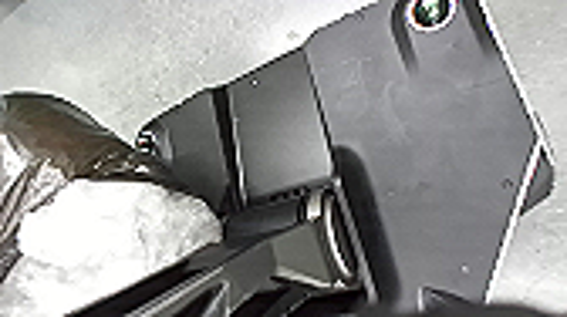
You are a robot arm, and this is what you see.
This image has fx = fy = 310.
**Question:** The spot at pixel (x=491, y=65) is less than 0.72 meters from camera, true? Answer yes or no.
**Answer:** Yes

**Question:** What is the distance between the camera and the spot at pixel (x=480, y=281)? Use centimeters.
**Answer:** That's 34.5 centimeters.

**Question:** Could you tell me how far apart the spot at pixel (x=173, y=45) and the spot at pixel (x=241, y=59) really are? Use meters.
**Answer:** ~0.250 meters

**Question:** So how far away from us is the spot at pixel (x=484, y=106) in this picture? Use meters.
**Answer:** I'd say 0.354 meters.

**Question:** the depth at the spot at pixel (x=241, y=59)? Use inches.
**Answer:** The spot at pixel (x=241, y=59) sits about 32.8 inches away.

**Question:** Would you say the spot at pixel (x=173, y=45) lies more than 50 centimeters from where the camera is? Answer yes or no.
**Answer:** Yes

